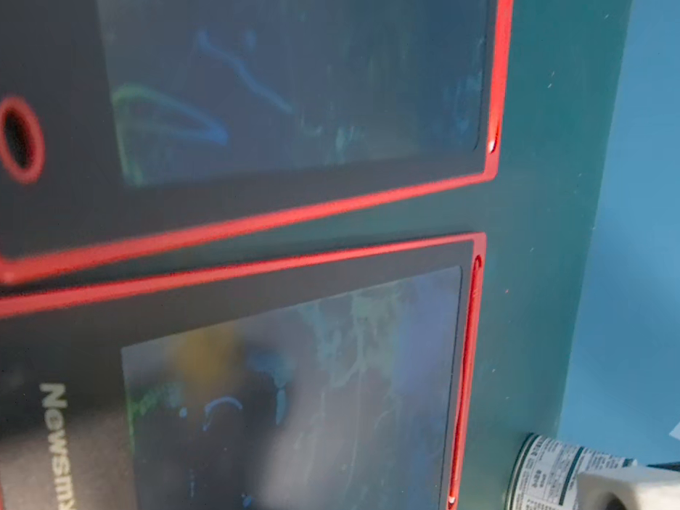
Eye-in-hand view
Give me the range from the camera to the labelled can at (541, 492). Give it in cm. -> Looks like 32.9 centimetres.
camera to the red-framed writing tablet at (223, 485) distance pls
Give it in cm. -> I'd estimate 11.9 centimetres.
Guess how far the point at (98, 488) is from the lens. Give it in cm. -> Somewhere near 8.9 centimetres.
Work out how far the point at (448, 219) is from the camera's viewpoint. Give it in cm. -> Close to 21.7 centimetres.
From the camera, how far is the point at (48, 187)? Give it in cm. -> It's roughly 8.0 centimetres from the lens.
The point at (350, 410) and the point at (292, 422): which one is nearer to the camera? -> The point at (292, 422) is nearer.
